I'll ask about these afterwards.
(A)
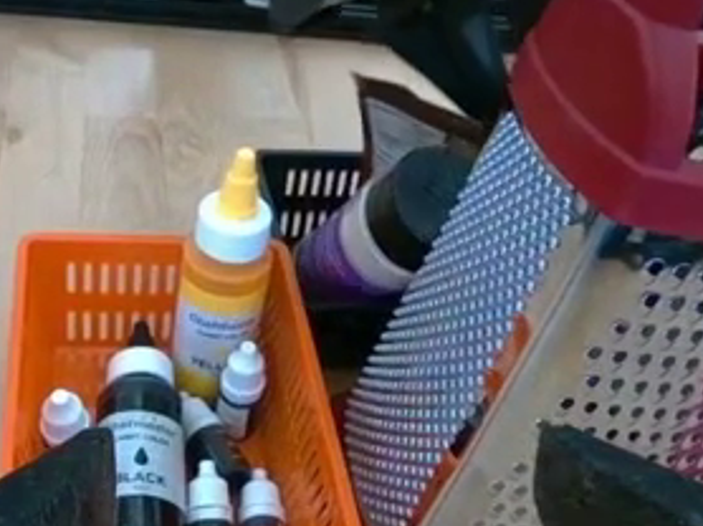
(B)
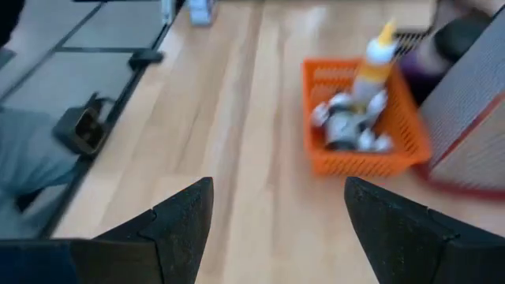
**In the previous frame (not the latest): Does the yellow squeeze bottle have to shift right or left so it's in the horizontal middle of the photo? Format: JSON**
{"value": "right"}

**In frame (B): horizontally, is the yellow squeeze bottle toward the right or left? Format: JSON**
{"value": "right"}

